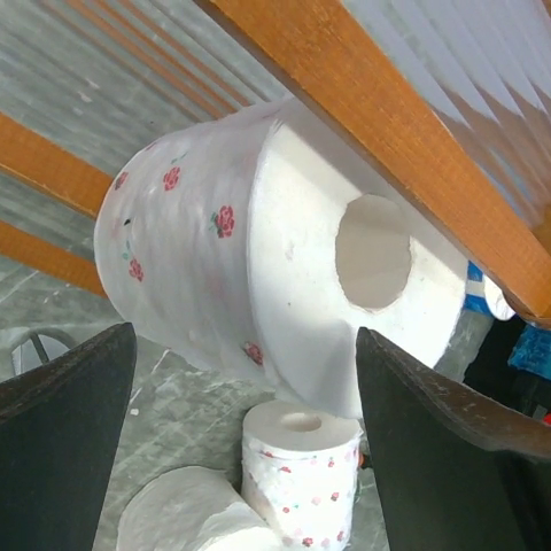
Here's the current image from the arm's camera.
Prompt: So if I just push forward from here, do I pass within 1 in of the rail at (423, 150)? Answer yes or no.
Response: No

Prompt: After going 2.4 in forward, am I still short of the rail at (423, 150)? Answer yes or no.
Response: No

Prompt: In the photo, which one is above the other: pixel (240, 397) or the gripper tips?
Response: The gripper tips

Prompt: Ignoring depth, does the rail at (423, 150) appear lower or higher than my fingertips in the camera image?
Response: Higher

